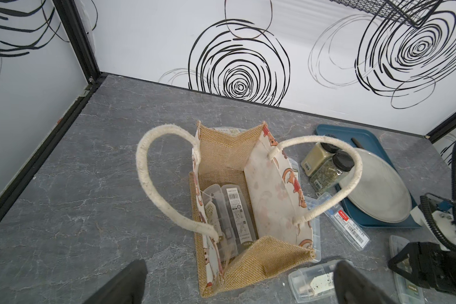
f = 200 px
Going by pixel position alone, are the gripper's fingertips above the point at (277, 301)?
Yes.
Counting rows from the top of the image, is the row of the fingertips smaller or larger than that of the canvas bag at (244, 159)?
The row number is larger for the fingertips.
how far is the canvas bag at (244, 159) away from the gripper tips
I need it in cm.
That's about 30.9 centimetres.
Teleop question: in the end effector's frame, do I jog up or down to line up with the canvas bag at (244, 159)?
It's down in the gripper's frame.
